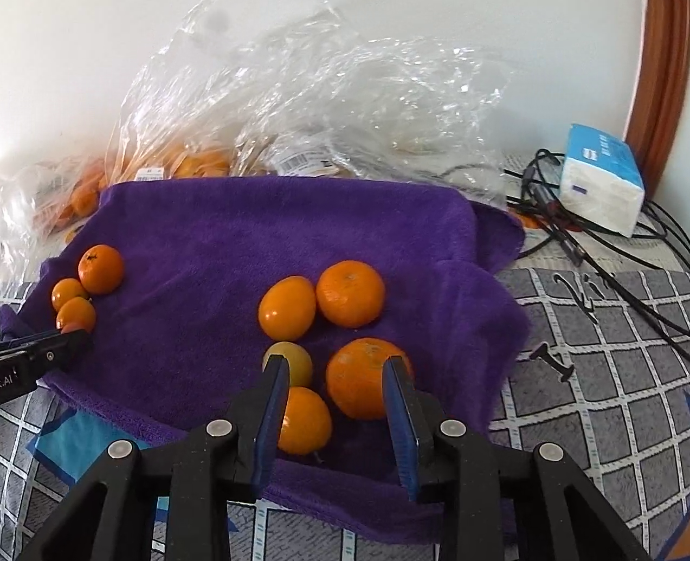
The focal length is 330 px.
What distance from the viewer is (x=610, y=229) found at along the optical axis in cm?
24.7

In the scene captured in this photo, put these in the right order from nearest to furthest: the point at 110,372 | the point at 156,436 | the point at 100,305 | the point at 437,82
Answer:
the point at 156,436, the point at 110,372, the point at 100,305, the point at 437,82

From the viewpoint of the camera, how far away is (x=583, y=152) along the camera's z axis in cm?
24.3

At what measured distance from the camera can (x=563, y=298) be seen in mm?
197

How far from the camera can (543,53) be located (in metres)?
0.27

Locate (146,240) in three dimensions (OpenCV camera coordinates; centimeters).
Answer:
(-18.2, -3.6, 26.7)

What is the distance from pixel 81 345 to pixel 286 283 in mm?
141

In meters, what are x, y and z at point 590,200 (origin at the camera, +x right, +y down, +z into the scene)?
(0.233, -0.075, 0.247)

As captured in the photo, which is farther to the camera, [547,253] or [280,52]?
[280,52]

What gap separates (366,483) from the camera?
110 millimetres

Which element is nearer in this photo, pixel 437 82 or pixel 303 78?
pixel 437 82

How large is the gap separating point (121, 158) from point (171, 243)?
0.571 ft

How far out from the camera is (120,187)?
0.913 ft

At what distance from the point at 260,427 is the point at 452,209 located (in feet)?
0.64

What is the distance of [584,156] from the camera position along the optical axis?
0.24 m

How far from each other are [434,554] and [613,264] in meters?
0.26

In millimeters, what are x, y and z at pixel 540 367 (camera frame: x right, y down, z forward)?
(113, 50, 165)

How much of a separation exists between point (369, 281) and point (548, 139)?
1.171 feet

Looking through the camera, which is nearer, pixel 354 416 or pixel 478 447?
pixel 478 447

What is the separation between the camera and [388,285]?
0.21 metres

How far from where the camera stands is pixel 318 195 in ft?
0.83

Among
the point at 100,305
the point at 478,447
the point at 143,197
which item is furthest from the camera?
the point at 143,197

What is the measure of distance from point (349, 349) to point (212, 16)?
0.38 metres
